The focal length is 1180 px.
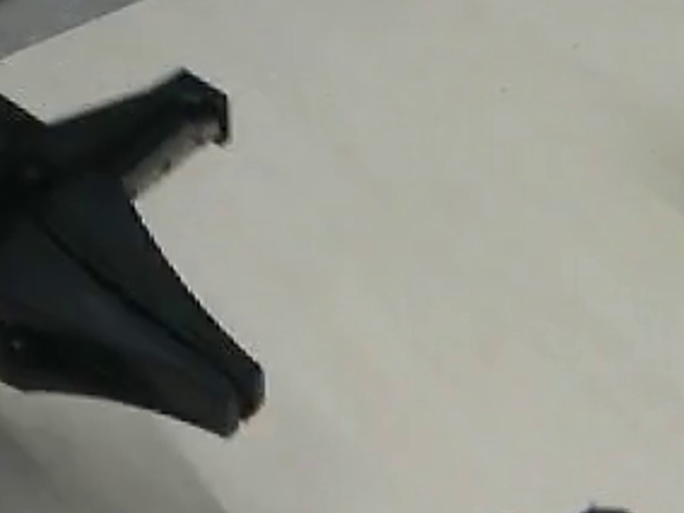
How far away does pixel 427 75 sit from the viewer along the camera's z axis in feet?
2.222

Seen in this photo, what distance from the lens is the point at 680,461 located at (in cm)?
44.9

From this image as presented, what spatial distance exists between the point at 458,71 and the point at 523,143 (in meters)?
0.081

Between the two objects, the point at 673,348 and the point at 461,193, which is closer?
the point at 673,348

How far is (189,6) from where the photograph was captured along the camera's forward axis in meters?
0.776

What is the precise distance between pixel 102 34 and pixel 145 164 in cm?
43.6

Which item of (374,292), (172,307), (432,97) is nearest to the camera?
(172,307)

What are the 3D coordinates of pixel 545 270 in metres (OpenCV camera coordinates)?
(0.094, 0.006, 0.543)

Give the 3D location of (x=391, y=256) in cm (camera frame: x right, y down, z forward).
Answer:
(2.3, 0.0, 56.9)

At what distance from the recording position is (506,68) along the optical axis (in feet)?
2.201

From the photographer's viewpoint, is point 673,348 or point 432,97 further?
point 432,97

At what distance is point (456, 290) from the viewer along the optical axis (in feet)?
1.785

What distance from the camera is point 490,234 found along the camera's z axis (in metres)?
0.568

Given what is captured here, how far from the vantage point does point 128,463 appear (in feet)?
1.642

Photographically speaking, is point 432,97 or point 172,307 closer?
point 172,307

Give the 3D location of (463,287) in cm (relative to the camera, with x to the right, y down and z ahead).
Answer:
(5.5, 1.4, 54.3)

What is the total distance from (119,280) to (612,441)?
0.233 m

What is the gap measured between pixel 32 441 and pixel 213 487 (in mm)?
87

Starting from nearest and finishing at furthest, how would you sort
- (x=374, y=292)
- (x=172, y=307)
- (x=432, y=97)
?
(x=172, y=307) → (x=374, y=292) → (x=432, y=97)

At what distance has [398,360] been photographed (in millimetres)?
517

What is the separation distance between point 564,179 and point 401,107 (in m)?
0.114

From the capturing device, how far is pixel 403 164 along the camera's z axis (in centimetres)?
62.1

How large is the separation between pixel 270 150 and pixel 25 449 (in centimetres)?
21.1
